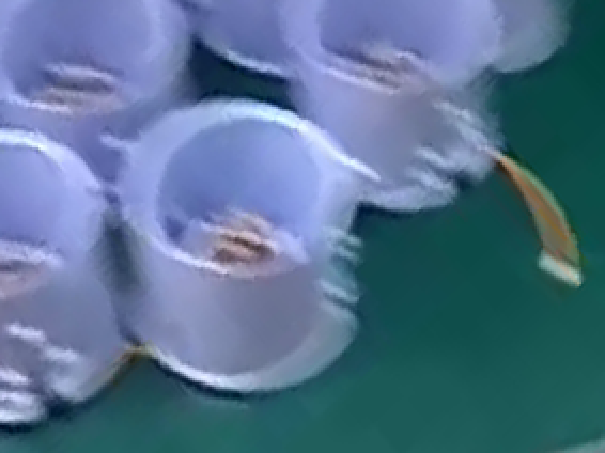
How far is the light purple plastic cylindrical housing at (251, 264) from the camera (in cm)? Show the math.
Opposite edges: (236, 98), (236, 394)
Actual span ~ 7.7 cm
Span in the image = 394 - 98 = 296 px
Focal length ~ 1600 px
Distance from the camera = focal length * actual span / span in the image = 1600 * 7.7 / 296 = 41.6 cm
